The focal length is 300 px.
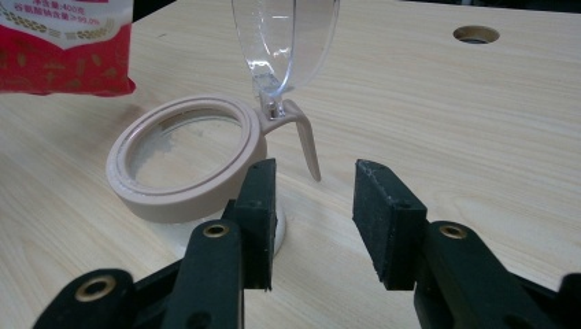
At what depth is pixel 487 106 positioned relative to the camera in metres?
0.27

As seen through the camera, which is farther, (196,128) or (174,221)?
(196,128)

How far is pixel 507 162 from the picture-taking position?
0.743 feet

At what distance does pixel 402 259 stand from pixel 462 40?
1.262 feet

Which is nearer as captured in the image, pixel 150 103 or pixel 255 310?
pixel 255 310

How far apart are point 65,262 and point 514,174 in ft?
1.11

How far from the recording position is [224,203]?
5.31 inches

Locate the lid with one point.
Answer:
(285, 41)

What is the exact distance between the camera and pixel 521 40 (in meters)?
0.34

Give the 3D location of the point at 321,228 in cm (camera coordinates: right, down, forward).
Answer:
(2.2, 4.5, 21.0)

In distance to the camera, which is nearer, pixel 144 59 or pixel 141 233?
pixel 141 233

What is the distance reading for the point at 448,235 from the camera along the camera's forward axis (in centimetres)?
6.8

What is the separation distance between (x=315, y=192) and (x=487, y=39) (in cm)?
32.1

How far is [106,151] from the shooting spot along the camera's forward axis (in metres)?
0.30

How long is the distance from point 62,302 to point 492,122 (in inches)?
11.97

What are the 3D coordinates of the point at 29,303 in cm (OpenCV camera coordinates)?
(-17.7, 9.5, 20.1)

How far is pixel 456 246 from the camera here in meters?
0.06

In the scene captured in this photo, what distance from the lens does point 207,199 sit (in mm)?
129
